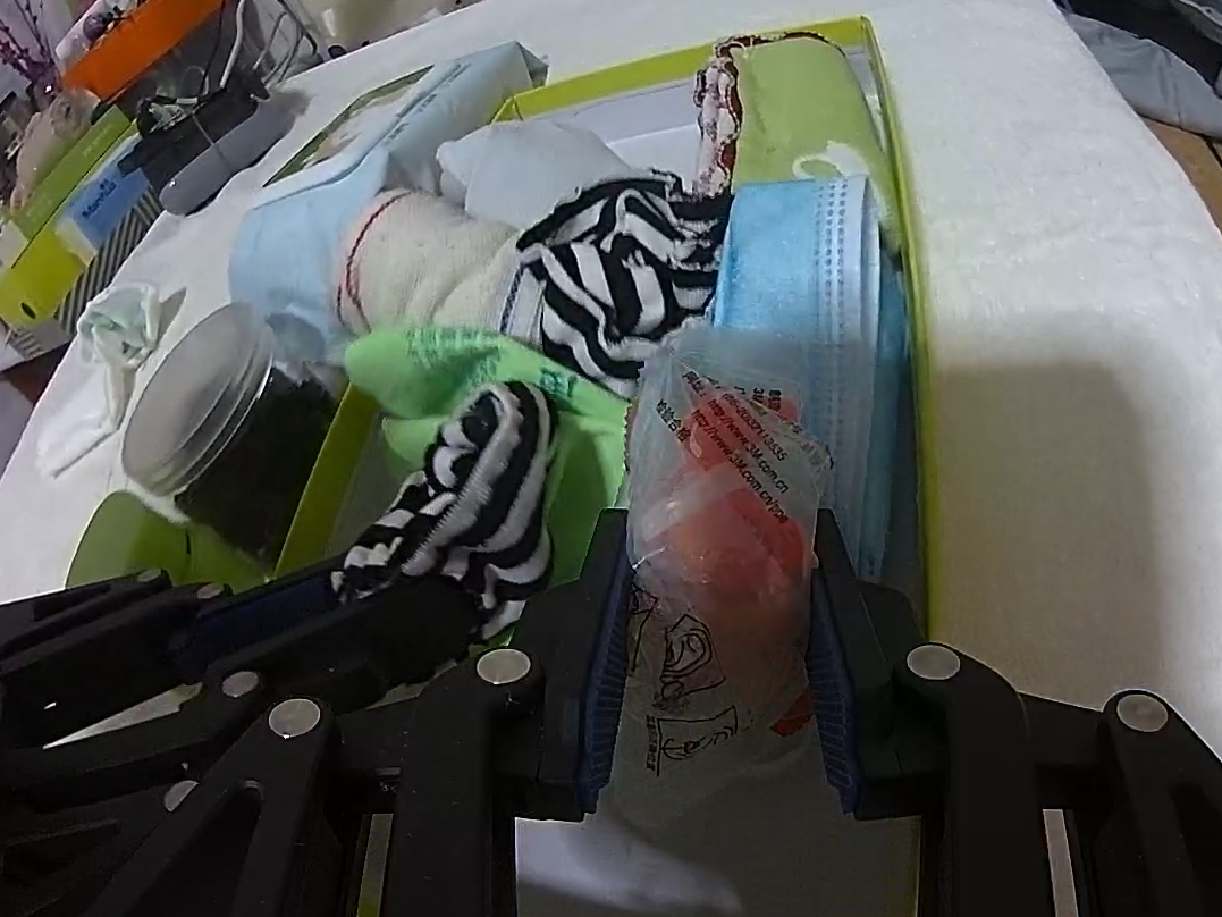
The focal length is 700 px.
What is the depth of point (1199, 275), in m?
0.16
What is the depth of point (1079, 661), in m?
0.12
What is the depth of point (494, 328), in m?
0.15
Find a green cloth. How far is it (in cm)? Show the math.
Position in the image: (810, 125)
Edges: (739, 138), (879, 142)
Size in the image = sqrt((879 - 739)^2 + (142 - 138)^2) = 140 px
True size: about 3.9 cm
Depth = focal length * true size / size in the image = 700 * 3.9 / 140 = 19.5 cm
